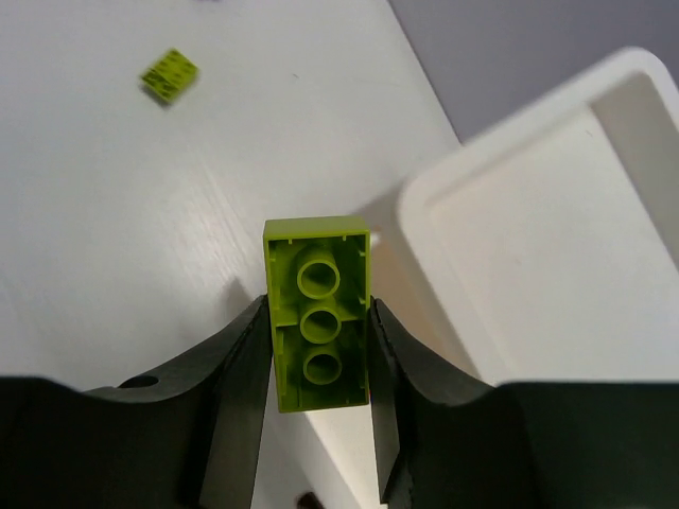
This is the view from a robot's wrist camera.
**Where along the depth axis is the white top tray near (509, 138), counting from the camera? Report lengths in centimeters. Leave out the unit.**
21.6

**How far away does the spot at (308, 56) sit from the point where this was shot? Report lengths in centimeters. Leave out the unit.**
47.3

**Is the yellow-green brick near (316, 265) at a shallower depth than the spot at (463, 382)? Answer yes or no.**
No

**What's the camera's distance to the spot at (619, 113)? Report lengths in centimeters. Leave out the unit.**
25.7

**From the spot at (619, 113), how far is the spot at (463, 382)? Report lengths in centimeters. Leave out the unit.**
26.2

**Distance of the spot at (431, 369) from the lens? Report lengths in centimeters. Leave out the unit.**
8.4

